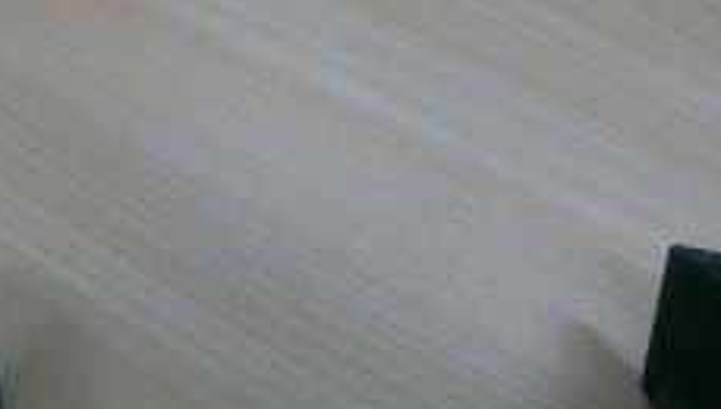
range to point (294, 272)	0.10 m
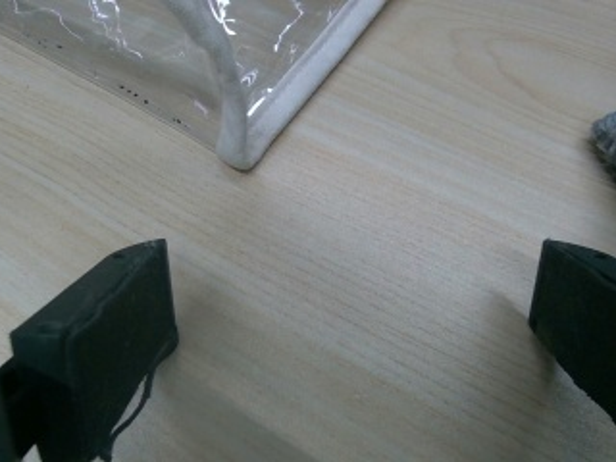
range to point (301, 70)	0.14 m
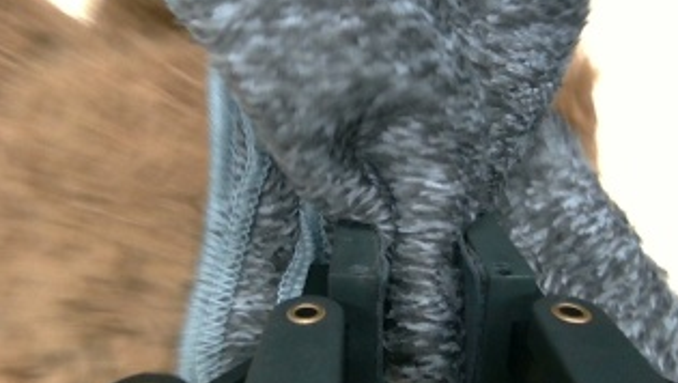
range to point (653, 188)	0.24 m
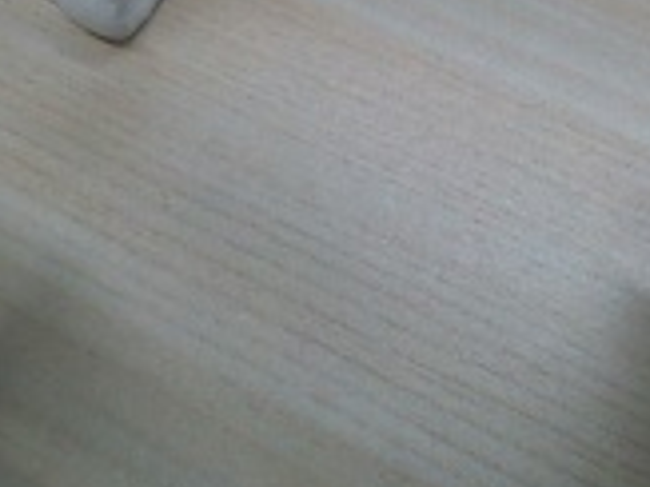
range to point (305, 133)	0.11 m
